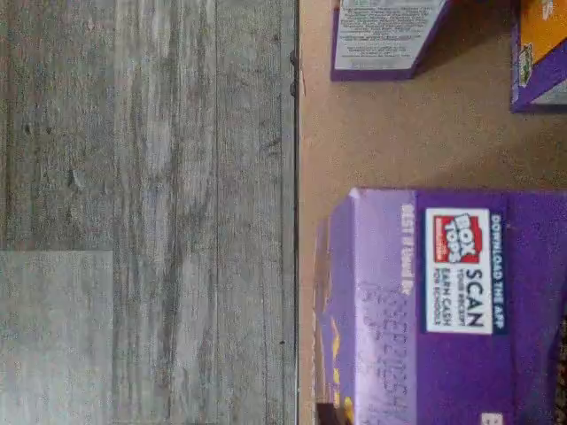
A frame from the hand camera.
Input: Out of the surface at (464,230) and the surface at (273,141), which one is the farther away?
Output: The surface at (273,141)
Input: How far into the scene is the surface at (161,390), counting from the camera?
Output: 38.5 cm
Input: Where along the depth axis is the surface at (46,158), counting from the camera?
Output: 39.5 cm
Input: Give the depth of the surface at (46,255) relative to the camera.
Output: 39.2 cm
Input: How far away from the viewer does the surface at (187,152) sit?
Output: 39.1 cm
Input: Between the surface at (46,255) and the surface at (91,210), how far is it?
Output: 4.6 cm
